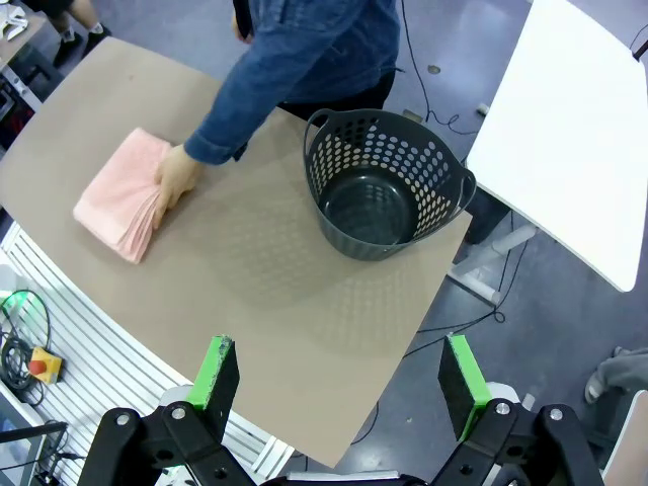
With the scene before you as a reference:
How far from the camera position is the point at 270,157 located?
2.552ft

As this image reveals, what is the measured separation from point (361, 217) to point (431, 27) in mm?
2050

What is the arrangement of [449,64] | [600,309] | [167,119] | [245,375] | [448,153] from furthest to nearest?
[449,64], [600,309], [167,119], [245,375], [448,153]

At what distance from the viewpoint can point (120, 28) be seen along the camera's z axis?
202.2 centimetres

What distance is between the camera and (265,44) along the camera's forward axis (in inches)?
18.91

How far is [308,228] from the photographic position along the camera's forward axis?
739 mm

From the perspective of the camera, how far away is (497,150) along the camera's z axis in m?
0.825

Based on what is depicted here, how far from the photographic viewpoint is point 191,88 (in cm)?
82.4

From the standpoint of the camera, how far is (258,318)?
0.687 metres

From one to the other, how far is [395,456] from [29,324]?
1.522 meters

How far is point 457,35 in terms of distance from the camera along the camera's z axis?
2.073m

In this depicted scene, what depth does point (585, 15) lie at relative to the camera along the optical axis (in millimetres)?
1067

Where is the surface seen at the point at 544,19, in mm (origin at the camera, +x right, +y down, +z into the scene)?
(829, -871, 1010)

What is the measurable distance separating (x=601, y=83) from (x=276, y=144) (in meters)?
1.170

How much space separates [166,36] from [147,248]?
202.4 centimetres

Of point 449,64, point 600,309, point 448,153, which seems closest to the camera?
point 448,153

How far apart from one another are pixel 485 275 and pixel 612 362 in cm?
85.1

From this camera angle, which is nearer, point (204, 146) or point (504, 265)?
point (204, 146)

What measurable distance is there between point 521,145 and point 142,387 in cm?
113.3

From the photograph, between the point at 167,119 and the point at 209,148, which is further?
the point at 167,119

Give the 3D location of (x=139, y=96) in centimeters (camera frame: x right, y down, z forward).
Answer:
(-48.6, -40.0, 81.4)

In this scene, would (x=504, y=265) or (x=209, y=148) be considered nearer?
(x=209, y=148)

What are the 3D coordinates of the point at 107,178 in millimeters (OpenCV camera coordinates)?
(-468, -153, 683)
